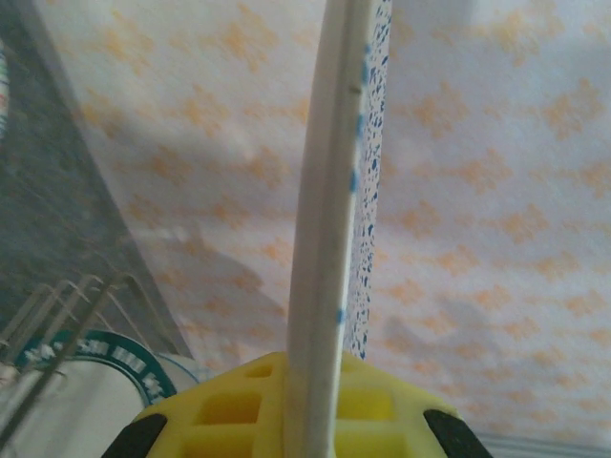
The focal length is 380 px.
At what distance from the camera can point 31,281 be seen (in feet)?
1.263

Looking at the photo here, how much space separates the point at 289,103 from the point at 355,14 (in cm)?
34.0

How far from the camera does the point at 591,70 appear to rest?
1.077 feet

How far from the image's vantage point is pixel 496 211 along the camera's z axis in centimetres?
44.1

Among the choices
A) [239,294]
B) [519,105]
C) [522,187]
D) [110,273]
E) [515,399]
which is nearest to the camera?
[519,105]

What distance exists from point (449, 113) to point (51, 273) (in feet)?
1.490

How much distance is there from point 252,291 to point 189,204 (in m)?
0.188

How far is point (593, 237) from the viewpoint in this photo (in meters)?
0.446

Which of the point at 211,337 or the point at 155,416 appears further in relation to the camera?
the point at 211,337

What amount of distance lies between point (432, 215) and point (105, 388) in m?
0.395

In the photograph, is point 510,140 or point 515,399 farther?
point 515,399

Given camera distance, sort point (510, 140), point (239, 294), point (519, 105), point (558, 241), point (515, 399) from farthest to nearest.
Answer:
point (515, 399)
point (239, 294)
point (558, 241)
point (510, 140)
point (519, 105)

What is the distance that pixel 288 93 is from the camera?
38.2 cm

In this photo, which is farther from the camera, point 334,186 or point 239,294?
point 239,294

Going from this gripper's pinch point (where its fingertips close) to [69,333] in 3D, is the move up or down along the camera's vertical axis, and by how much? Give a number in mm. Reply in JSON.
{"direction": "down", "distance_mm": 65}

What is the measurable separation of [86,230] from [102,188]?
61 millimetres

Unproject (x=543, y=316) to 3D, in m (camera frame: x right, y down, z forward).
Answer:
(0.360, 0.128, 0.552)

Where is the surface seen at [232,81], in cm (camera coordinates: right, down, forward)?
(-6.9, -15.1, 38.1)

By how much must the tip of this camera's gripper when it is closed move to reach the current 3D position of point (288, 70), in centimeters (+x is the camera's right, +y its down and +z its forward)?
(-1.3, -19.1, 27.2)

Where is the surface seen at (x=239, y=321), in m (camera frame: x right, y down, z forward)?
(-0.111, 0.164, 0.675)

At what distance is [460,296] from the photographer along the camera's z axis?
0.548 m

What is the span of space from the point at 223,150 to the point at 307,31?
0.163 metres

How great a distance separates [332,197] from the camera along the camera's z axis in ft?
0.199

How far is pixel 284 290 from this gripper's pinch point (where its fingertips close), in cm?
51.0

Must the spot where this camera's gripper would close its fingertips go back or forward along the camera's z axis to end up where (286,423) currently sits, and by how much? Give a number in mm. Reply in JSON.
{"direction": "back", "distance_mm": 34}

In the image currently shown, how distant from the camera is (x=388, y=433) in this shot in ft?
0.191

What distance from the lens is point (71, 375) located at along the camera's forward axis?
0.340 m
